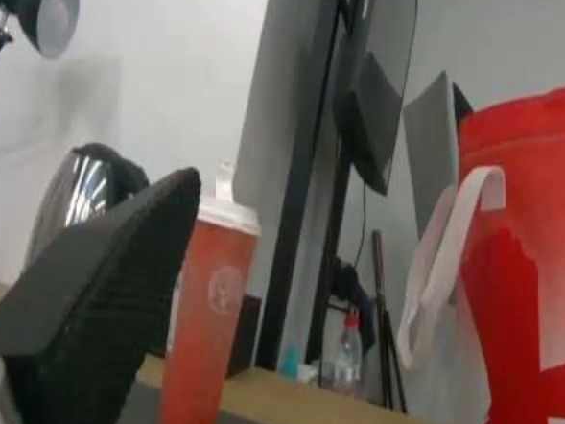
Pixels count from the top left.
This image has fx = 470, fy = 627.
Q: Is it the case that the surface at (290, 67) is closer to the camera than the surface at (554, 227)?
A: nope
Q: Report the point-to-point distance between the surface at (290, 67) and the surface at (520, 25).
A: around 78.5 inches
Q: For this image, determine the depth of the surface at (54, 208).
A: around 34.0 inches
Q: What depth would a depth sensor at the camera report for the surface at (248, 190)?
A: around 39.0 inches
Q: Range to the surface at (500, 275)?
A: around 11.9 inches
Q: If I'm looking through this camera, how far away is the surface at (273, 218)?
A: around 45.2 inches
